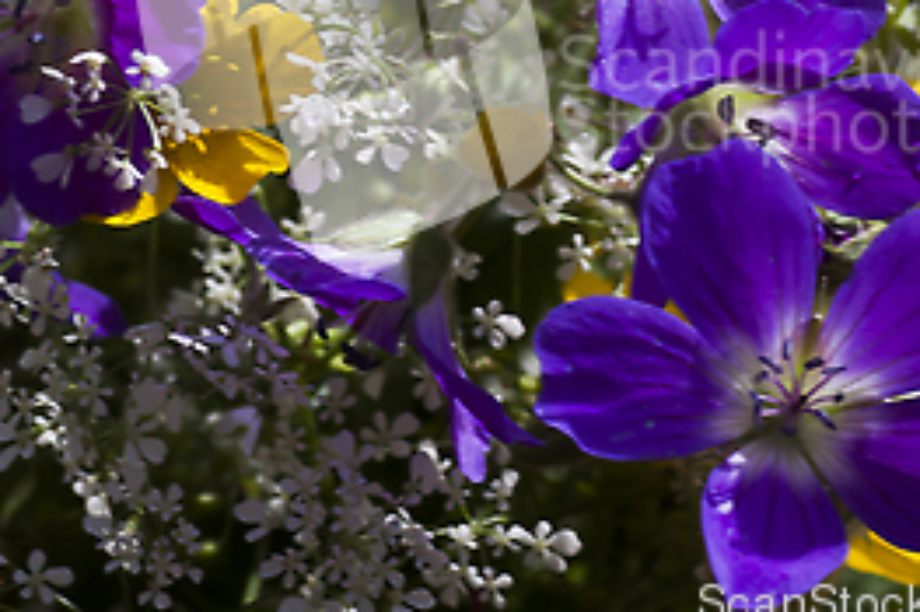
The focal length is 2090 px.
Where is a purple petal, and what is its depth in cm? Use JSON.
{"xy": [299, 257], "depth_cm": 12.0}
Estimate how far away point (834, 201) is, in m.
0.123
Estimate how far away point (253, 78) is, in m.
0.120
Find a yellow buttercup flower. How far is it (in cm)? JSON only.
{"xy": [232, 103], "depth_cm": 12.0}
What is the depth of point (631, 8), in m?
0.123
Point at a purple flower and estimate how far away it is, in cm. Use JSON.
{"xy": [799, 375], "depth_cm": 12.4}
